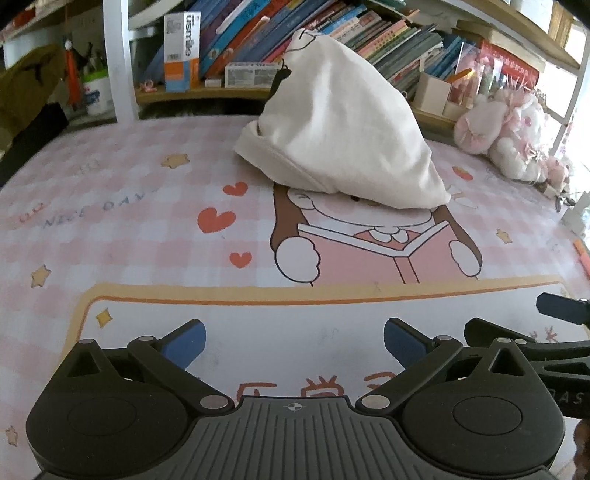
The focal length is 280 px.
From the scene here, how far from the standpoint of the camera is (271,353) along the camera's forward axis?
15.5 centimetres

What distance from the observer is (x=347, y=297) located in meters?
0.187

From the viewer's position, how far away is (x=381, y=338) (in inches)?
6.58

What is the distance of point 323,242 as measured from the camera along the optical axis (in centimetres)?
22.0

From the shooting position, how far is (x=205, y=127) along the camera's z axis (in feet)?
1.165

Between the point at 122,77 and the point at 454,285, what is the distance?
1.787 ft

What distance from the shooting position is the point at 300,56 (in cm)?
24.5

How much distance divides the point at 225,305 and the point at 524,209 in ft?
1.462

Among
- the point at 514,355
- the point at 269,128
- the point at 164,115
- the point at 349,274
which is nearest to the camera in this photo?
the point at 514,355

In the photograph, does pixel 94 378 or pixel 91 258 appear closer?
pixel 94 378

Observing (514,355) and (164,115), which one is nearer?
(514,355)

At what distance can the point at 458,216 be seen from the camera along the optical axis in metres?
0.274

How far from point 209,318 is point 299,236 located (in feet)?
0.320

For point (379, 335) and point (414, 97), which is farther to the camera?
point (414, 97)

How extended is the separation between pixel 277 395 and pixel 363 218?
0.170 meters

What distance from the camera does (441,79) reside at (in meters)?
0.386

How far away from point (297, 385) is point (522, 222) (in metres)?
0.374

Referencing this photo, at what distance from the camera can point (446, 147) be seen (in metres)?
0.415

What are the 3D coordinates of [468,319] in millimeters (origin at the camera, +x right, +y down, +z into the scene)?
(134, 50, 181)

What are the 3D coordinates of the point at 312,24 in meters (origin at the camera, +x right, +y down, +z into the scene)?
(0.028, -0.393, 0.349)

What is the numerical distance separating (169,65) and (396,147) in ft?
1.231

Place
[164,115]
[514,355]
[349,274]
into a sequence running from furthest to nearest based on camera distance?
[164,115]
[349,274]
[514,355]

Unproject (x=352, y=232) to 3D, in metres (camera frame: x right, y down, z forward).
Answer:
(0.048, -0.019, 0.232)
